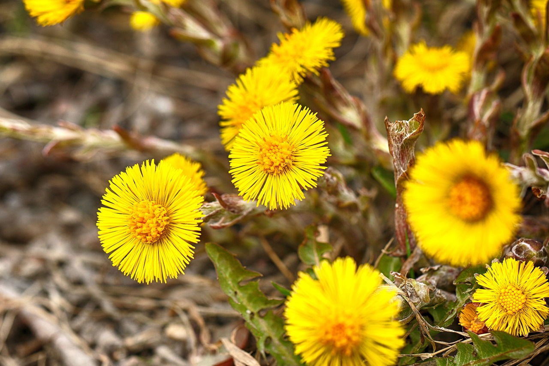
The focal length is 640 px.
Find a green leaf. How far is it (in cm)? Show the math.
Location: (312, 247)
Edge pixels: (311, 264), (313, 225)
Size in pixels = √((313 - 311)² + (264 - 225)²) = 39 px
Physical size ≈ 1.0 cm
Distance = focal length × physical size / size in pixels = 640 × 1.0 / 39 = 16.4 cm
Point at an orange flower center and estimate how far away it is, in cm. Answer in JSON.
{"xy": [470, 199], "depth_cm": 13.3}
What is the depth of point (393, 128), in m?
0.151
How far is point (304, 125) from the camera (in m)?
0.144
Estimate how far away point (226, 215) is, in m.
0.157
